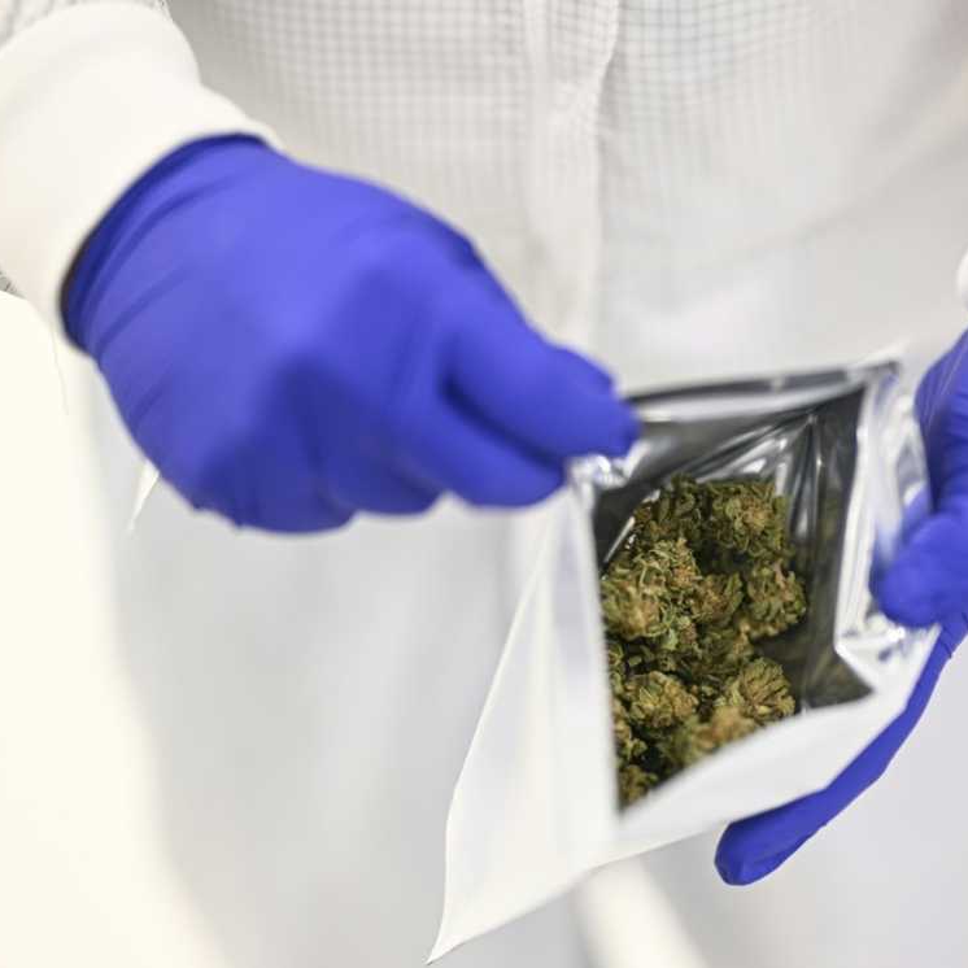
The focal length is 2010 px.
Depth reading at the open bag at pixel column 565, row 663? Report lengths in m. ~0.487m
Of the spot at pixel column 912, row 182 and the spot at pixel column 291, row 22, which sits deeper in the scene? the spot at pixel column 912, row 182
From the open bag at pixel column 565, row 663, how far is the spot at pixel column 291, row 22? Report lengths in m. ~0.225m
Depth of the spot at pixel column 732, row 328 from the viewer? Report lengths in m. ~0.693m
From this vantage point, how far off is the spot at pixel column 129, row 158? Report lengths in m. ~0.499m
